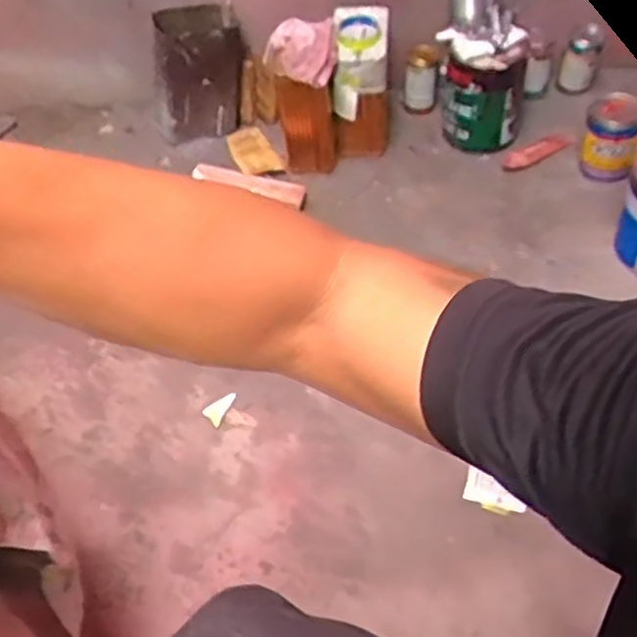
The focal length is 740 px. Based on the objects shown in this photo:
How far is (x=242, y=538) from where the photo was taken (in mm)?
1015

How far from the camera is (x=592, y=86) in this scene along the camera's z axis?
1.630m

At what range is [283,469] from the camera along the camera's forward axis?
3.578 ft

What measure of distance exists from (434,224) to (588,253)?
0.297 metres

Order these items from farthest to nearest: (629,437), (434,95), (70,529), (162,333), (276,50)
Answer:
(434,95) → (276,50) → (70,529) → (162,333) → (629,437)

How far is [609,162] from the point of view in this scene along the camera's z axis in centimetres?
141.7

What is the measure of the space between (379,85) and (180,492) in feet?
2.861

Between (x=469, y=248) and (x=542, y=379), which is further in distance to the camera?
(x=469, y=248)

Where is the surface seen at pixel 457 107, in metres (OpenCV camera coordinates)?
(0.282, -0.428, 1.516)

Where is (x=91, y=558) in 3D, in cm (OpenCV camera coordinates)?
(-31.7, 33.6, 103.3)

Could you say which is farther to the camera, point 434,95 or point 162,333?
point 434,95

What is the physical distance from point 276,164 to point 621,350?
4.287ft

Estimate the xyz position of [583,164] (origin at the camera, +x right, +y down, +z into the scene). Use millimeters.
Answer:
(515, -299, 1453)

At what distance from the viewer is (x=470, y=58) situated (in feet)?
4.730

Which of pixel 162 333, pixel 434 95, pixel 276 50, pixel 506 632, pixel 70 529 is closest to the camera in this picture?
pixel 162 333

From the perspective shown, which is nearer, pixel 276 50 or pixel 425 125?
pixel 276 50

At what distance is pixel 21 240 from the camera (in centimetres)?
26.6

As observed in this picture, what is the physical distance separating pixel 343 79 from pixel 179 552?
2.988 ft

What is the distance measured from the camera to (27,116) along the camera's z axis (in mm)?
1723

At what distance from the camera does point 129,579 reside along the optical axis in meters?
1.013

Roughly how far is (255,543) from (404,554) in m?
0.203

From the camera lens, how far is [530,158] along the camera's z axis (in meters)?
1.507

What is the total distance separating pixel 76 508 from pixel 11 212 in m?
0.895
